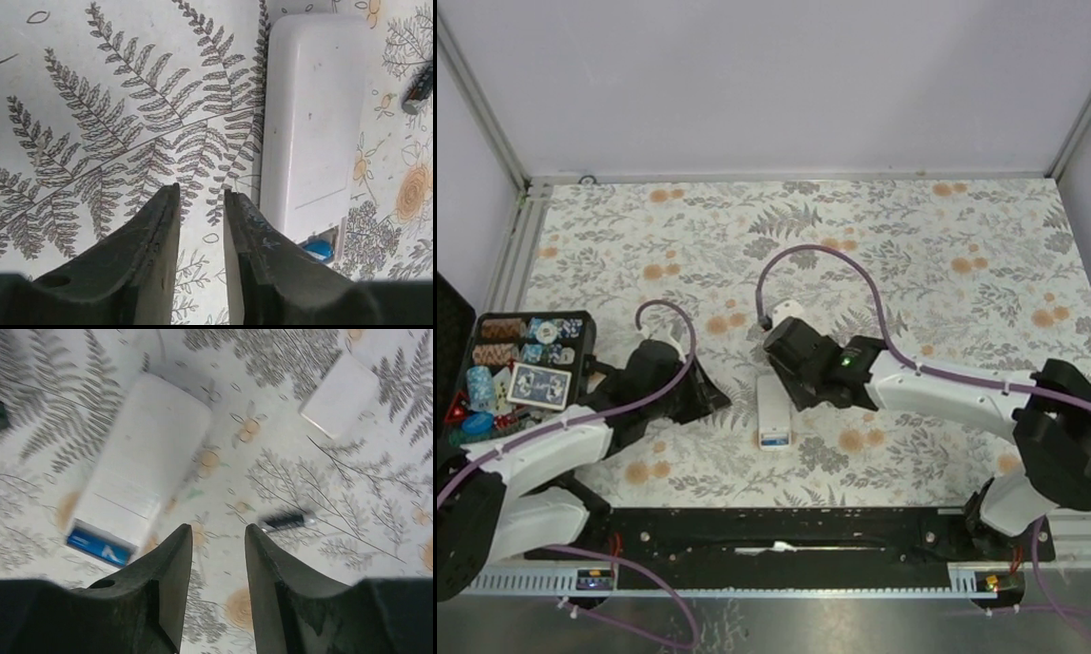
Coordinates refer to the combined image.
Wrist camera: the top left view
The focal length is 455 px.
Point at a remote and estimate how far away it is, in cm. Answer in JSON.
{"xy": [313, 120], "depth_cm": 19.4}
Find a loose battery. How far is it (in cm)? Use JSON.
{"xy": [425, 83], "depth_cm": 27.0}
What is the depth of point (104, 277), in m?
0.076
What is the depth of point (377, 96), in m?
0.253
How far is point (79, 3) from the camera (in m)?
0.137
